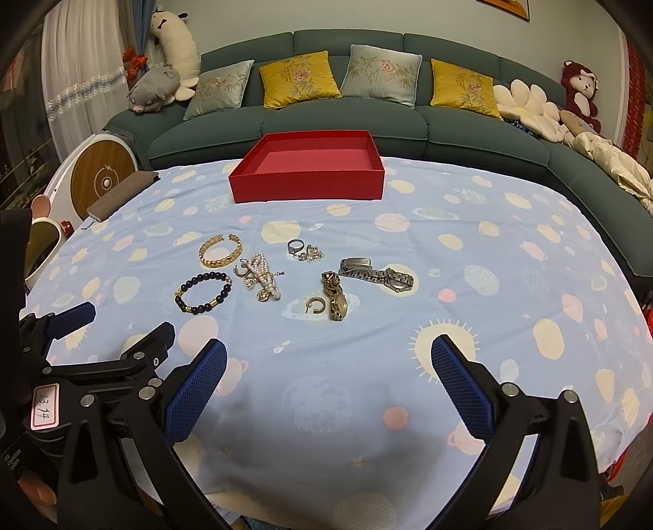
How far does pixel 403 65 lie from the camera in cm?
99.6

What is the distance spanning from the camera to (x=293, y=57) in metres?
1.10

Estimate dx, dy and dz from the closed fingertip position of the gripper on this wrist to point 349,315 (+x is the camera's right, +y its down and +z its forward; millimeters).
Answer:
(20, 11, 100)

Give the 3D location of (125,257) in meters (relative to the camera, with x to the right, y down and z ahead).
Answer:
(-0.319, -0.011, 0.305)

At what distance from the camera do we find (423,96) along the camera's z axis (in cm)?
110.7

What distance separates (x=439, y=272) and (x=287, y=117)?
98.5 cm

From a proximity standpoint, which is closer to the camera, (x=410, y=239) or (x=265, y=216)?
(x=410, y=239)

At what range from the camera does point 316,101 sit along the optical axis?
3.558ft

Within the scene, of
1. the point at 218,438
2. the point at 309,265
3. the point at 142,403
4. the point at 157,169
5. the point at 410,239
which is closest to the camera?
the point at 142,403

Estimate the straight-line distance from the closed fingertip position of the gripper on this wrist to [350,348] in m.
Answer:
0.09

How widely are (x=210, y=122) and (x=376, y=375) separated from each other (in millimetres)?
1311

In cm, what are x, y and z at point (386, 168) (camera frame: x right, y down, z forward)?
(11.6, -18.8, 45.5)

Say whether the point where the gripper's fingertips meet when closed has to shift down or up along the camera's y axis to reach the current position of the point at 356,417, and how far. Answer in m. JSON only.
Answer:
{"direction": "down", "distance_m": 0.078}

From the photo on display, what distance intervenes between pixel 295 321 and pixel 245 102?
4.991ft

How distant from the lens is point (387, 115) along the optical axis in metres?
0.89

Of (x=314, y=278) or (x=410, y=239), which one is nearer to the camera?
(x=314, y=278)

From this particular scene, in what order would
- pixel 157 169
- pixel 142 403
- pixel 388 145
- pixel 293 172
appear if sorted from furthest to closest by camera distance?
pixel 157 169
pixel 388 145
pixel 293 172
pixel 142 403

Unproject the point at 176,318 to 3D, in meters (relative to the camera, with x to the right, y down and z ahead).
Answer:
(-0.160, 0.058, 0.229)

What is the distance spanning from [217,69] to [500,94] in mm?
1771

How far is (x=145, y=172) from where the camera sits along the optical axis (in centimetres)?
53.7

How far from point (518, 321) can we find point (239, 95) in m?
1.56

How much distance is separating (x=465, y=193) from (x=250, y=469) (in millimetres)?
483

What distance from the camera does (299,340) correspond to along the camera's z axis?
0.698 feet

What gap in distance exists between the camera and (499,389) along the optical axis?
6.1cm

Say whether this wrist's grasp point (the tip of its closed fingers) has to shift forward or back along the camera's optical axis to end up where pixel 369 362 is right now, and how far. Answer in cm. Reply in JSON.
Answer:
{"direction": "forward", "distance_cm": 6.5}

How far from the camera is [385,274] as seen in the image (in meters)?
0.26
